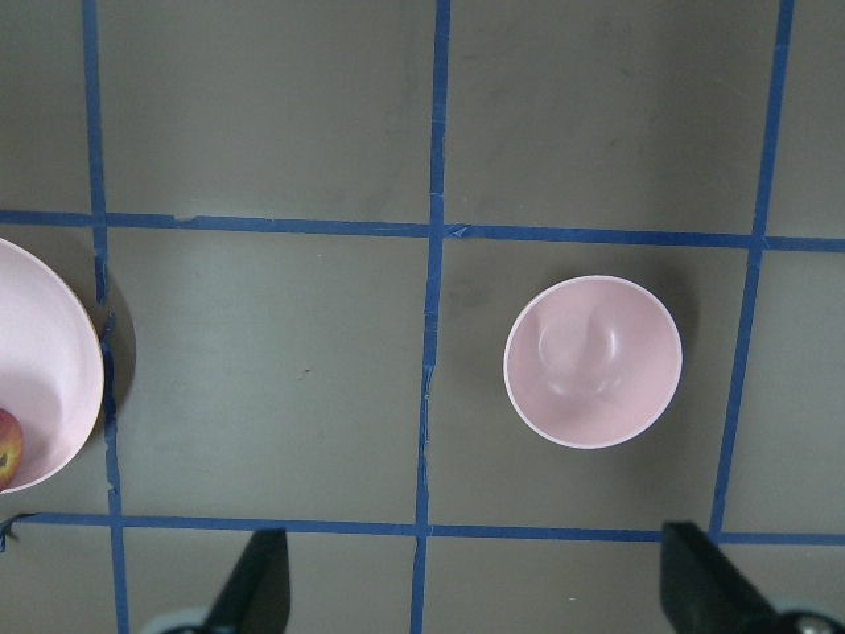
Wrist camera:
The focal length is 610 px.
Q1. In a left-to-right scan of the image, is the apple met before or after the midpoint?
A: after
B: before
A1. B

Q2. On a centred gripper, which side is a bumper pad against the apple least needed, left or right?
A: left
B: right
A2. B

